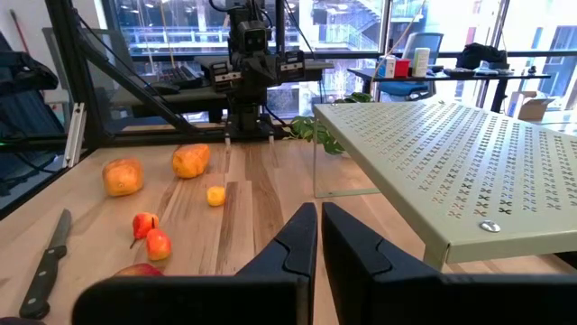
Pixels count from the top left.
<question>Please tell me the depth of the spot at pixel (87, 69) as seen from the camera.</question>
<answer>633 mm</answer>
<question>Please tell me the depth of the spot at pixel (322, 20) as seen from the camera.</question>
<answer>3351 mm</answer>
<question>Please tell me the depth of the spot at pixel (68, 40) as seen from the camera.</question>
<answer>598 mm</answer>
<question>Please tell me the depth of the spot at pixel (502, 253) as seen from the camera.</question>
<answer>143 mm</answer>
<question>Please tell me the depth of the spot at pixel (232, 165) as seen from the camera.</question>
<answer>600 mm</answer>
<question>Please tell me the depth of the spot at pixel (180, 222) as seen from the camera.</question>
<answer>415 mm</answer>
